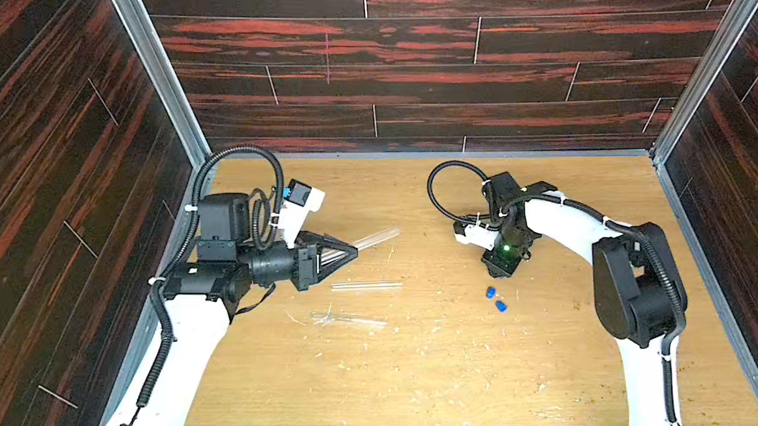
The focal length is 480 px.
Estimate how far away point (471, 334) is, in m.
0.921
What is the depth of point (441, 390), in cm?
85.7
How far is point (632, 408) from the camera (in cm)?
65.1
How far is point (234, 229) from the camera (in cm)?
61.7
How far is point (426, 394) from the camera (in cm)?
85.3
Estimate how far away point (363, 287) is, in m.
0.983
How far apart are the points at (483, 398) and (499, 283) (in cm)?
23.6
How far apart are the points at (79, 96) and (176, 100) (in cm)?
28.9
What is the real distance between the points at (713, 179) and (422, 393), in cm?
77.0
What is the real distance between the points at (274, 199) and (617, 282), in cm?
45.1
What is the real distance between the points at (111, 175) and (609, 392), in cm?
99.1
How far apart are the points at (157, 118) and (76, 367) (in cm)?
54.9
